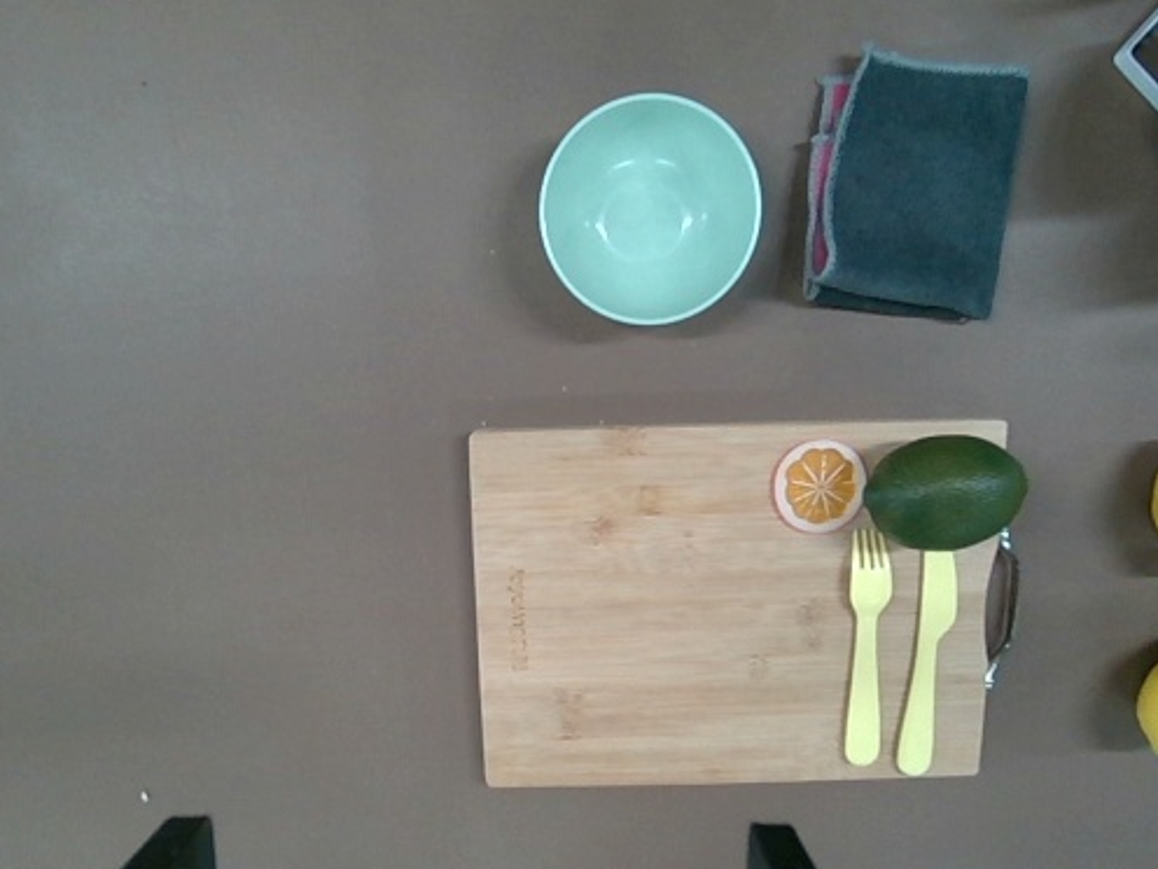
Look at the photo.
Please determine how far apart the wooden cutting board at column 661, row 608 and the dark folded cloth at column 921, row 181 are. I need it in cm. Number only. 29.3
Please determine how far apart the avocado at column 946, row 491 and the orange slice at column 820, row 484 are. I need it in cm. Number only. 7.7
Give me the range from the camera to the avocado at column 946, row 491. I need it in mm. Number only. 495
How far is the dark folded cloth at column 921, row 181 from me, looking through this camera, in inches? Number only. 20.1
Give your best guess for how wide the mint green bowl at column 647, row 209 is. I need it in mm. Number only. 123
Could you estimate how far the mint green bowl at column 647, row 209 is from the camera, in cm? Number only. 52.4
